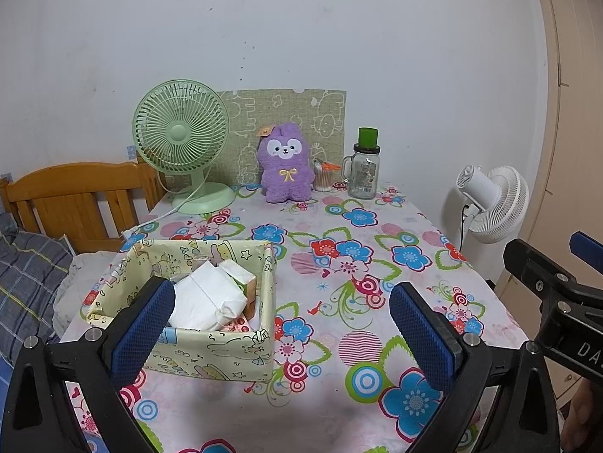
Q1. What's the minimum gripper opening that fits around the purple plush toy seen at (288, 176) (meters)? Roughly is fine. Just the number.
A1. 0.12

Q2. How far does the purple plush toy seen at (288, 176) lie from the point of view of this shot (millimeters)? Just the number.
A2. 652

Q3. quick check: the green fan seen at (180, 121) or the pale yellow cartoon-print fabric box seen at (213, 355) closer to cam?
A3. pale yellow cartoon-print fabric box

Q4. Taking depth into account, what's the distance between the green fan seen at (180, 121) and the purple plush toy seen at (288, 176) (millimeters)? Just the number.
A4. 297

